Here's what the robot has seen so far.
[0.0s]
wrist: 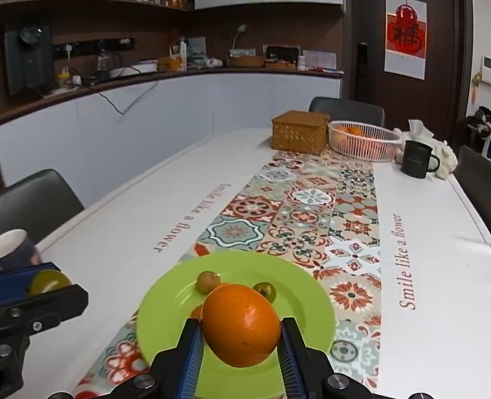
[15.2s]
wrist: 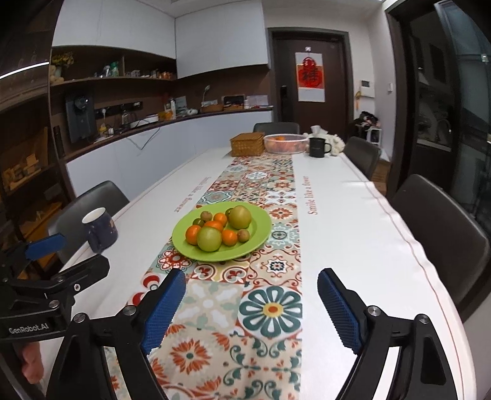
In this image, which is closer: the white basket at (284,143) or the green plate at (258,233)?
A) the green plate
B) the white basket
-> A
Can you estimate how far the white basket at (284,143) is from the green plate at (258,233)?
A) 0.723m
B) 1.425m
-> A
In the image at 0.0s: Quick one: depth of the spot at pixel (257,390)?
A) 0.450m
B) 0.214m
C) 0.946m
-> B
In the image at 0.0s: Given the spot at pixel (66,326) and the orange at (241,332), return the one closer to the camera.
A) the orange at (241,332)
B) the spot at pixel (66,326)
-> A
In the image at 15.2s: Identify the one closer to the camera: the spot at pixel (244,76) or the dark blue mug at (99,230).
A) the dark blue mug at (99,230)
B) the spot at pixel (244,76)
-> A
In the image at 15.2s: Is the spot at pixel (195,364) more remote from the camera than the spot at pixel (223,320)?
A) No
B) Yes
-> A
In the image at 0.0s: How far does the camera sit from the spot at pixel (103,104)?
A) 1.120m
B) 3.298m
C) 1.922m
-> A
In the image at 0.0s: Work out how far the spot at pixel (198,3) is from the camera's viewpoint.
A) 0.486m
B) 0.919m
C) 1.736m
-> C
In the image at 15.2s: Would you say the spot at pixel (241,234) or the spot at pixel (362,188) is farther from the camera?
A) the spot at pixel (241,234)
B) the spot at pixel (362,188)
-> B
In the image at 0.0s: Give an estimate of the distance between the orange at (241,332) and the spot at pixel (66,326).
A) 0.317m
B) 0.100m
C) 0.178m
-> A
